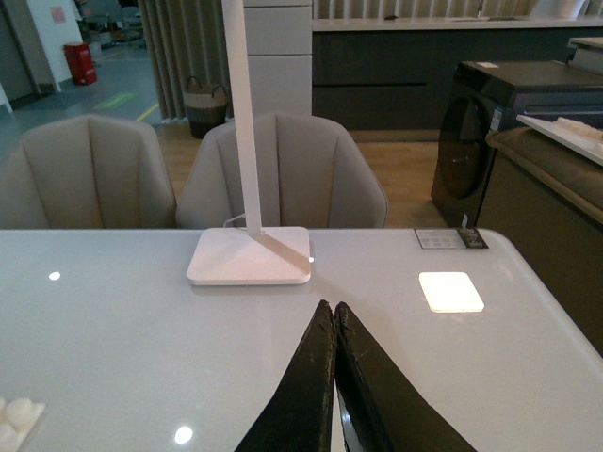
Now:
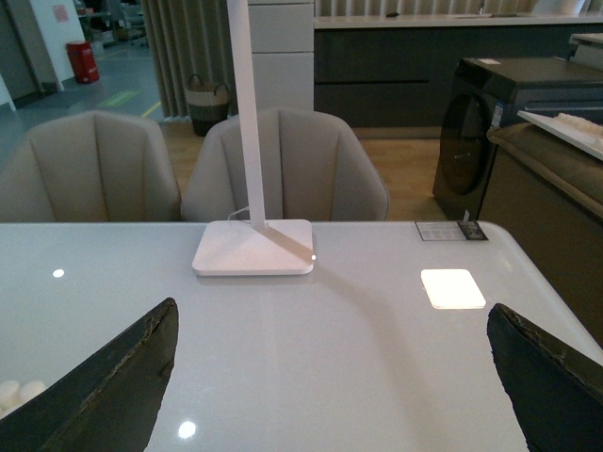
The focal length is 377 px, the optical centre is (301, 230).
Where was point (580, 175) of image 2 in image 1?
[580, 181]
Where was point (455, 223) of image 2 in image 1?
[455, 231]
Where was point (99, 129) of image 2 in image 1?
[93, 133]
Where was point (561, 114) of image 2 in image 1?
[560, 118]
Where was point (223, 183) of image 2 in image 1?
[219, 189]
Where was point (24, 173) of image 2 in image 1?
[16, 178]
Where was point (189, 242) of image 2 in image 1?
[184, 250]
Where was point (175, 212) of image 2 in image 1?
[170, 218]
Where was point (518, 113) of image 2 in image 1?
[517, 117]
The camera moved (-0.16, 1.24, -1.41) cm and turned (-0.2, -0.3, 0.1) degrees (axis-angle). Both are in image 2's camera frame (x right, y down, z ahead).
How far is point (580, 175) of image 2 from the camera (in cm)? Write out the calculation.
Match in image 1: (580, 181)
Lens distortion: small
With the camera's turn undone = (580, 181) rotated by (0.2, 0.3, -0.1) degrees = (583, 179)
Disparity in y = 179 - 175 = 4 px, too small to triangulate
Depth by eye ~ 117.8 cm
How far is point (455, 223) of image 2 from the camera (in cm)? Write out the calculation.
Match in image 1: (455, 231)
Lens distortion: small
With the camera's turn undone = (455, 231) rotated by (0.2, 0.3, -0.1) degrees = (457, 229)
Disparity in y = 229 - 223 = 6 px, too small to triangulate
Depth by eye ~ 81.9 cm
